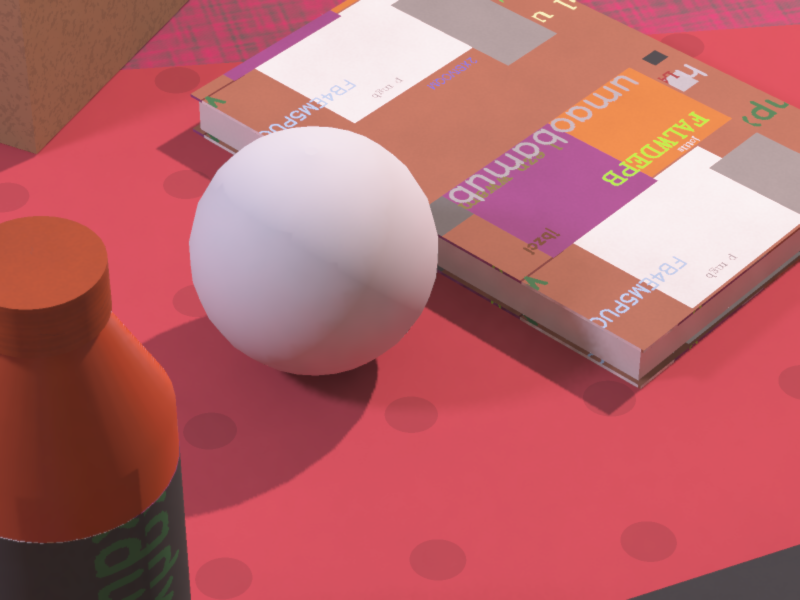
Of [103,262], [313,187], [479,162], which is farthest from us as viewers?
[479,162]

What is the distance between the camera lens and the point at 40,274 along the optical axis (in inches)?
19.94

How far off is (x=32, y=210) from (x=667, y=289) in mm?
190

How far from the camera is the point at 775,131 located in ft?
2.448

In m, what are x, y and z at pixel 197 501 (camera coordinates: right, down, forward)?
(-0.052, 0.052, 0.647)

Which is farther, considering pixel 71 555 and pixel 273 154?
pixel 273 154

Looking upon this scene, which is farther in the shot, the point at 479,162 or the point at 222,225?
the point at 479,162

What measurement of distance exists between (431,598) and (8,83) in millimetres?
224

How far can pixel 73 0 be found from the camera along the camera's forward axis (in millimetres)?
752

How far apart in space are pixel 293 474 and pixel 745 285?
144mm

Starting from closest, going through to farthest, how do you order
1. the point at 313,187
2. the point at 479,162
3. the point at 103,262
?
1. the point at 103,262
2. the point at 313,187
3. the point at 479,162

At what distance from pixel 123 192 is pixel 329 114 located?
0.066 meters

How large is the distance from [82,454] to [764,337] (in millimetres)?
247

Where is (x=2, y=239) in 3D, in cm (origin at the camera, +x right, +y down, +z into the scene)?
(-8.2, -1.2, 51.5)

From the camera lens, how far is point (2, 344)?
50.6 cm

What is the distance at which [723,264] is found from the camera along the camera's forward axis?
0.699m

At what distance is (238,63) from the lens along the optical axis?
79.7 cm

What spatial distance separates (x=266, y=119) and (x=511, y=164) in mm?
76

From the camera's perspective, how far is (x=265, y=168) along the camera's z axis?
649 mm

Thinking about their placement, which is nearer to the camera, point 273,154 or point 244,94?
point 273,154

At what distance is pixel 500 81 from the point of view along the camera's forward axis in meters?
0.765

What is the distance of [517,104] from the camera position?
0.756 m

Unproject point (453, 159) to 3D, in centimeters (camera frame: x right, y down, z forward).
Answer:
(1.6, -4.1, 73.5)
